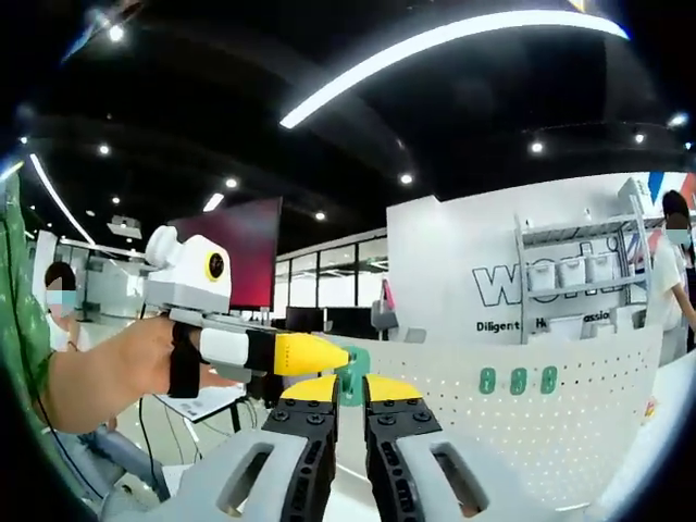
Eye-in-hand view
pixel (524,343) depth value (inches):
61.7
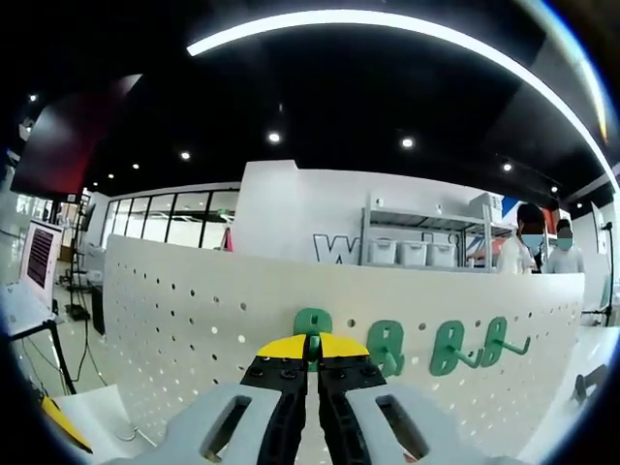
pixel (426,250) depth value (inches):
74.4
